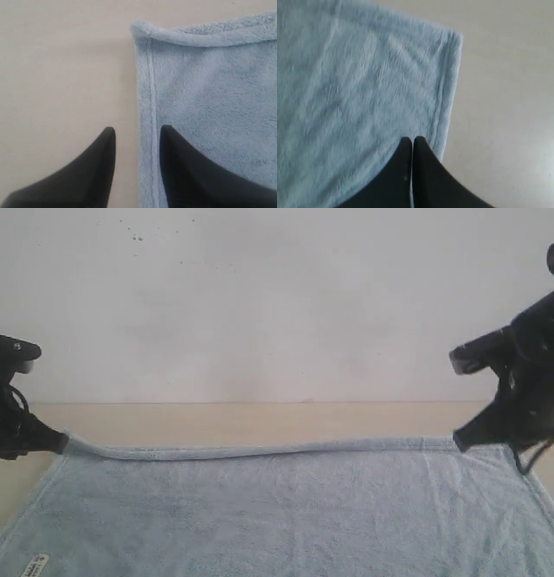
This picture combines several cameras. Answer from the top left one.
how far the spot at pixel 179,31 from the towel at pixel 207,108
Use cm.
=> About 10.3 centimetres.
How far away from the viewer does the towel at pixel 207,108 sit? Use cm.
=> About 24.1 centimetres.
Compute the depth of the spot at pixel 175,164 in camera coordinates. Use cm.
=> About 8.5 centimetres.
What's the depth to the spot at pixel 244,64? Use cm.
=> About 24.1 centimetres.
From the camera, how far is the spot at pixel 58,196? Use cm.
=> About 5.2 centimetres.
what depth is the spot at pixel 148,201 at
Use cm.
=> About 23.6 centimetres.
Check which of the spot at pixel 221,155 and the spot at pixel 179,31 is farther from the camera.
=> The spot at pixel 179,31.
